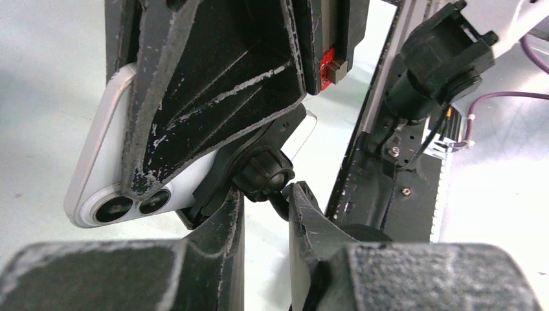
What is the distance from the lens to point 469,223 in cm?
35.3

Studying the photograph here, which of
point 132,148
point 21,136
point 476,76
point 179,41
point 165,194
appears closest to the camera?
point 179,41

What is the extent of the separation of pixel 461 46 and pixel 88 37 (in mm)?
483

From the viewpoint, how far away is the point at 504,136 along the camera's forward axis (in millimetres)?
418

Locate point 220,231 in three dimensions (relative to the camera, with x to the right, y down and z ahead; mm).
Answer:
(-17, 23, 84)

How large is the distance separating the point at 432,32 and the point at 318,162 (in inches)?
7.56

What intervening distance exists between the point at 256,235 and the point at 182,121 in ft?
0.15

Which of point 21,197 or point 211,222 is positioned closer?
point 211,222

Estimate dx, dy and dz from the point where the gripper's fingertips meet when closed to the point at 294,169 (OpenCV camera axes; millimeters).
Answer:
(26, -1, 208)

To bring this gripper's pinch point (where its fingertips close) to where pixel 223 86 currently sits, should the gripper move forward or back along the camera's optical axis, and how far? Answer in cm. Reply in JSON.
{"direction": "back", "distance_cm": 5.3}

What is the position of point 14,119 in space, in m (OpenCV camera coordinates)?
(-0.322, -0.045, 0.339)

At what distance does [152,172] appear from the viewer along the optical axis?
10.1 centimetres

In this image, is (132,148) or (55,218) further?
(55,218)

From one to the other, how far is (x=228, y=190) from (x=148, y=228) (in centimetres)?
21.6

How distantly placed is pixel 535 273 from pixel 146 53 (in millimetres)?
470

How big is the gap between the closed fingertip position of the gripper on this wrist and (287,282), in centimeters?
19.5

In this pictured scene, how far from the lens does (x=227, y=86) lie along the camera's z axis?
96 millimetres

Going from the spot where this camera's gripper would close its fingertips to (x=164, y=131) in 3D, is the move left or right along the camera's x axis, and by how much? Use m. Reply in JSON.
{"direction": "left", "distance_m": 0.035}

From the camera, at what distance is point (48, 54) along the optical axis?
383 millimetres

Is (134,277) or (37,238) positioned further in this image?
(37,238)

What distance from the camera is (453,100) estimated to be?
31.2 cm

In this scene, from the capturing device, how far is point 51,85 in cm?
36.4

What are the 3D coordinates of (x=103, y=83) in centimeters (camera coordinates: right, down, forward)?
(-23.5, -9.8, 37.4)

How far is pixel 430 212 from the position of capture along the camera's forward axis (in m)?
0.35

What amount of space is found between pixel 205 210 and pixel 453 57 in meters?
0.29

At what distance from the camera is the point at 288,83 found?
106 millimetres

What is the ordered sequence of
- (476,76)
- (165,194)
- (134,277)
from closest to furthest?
(134,277)
(165,194)
(476,76)
